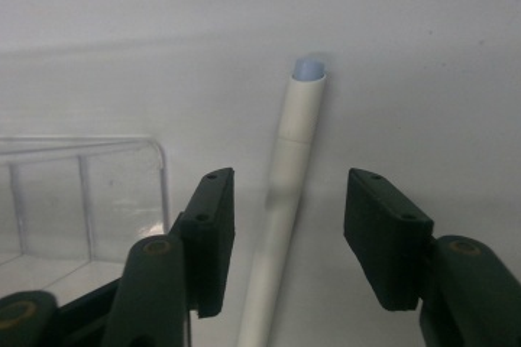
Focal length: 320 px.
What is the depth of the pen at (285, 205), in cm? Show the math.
Real span ≈ 1.2 cm
Edge pixels: (266, 201), (297, 208)
Span in the image = √((297 − 266)² + (208 − 201)²) = 32 px
Distance = focal length × real span ÷ span in the image = 320 × 1.2 ÷ 32 = 12.0 cm
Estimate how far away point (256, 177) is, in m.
0.130
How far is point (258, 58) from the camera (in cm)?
12.2
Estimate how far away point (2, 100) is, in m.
0.156
